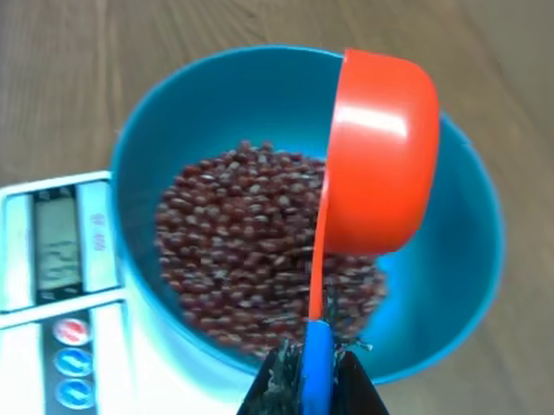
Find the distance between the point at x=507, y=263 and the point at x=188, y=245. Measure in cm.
23.6
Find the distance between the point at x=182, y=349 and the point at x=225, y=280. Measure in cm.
4.3
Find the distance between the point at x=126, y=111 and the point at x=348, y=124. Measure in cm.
24.0
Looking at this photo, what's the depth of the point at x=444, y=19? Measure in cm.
46.8
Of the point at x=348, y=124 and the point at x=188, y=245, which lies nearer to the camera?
point at x=348, y=124
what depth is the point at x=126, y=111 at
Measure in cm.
31.7
